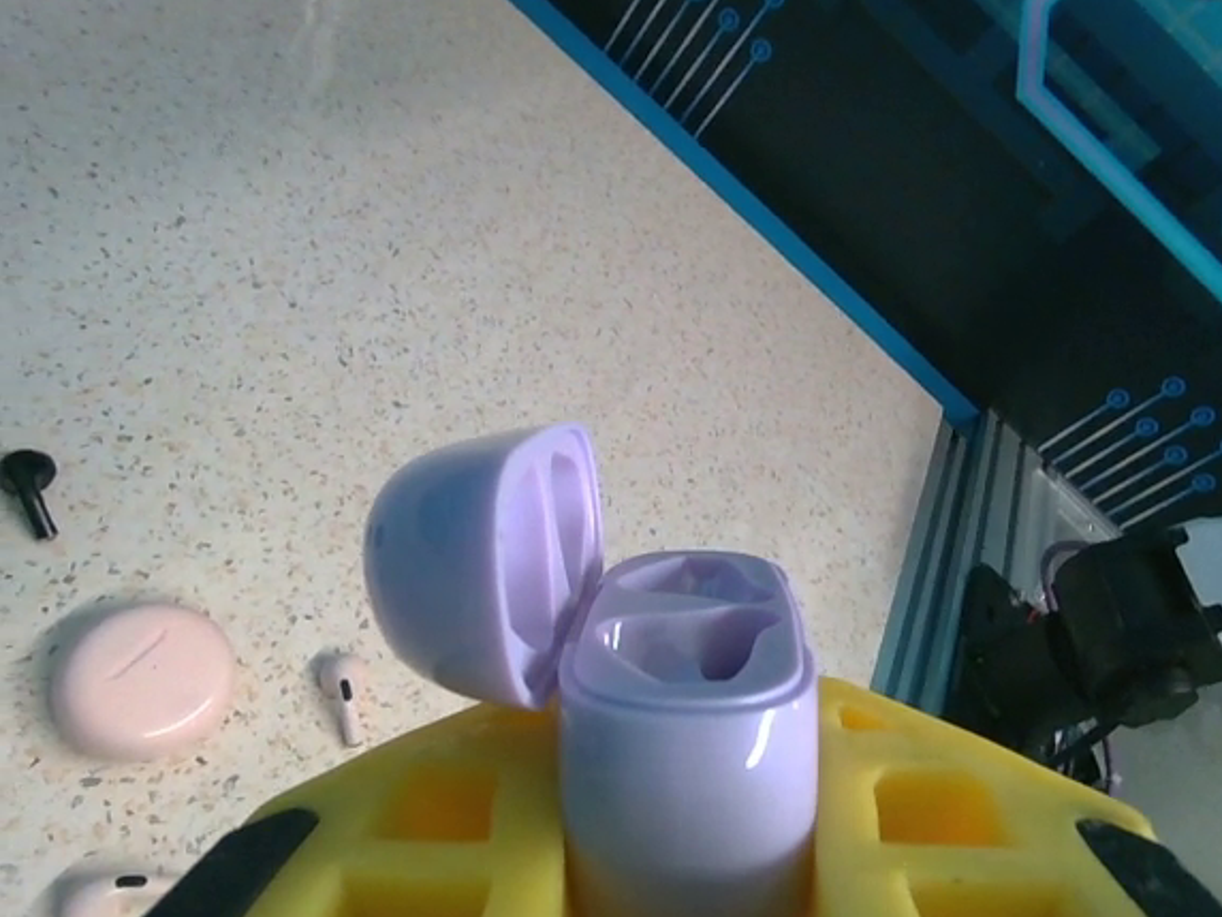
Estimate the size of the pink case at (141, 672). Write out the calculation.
True span ≈ 4.8 cm
Endpoints: (141, 603), (141, 762)
Span in the image = 762 - 603 = 159 px
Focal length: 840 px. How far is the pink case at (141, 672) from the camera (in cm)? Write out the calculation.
Depth = focal length * true span / span in the image = 840 * 4.8 / 159 = 25.4 cm
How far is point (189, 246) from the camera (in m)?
0.374
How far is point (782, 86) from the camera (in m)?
0.696
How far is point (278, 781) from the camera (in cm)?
27.8
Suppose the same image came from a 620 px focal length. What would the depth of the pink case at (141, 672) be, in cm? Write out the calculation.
Depth = focal length * true span / span in the image = 620 * 4.8 / 159 = 18.7 cm
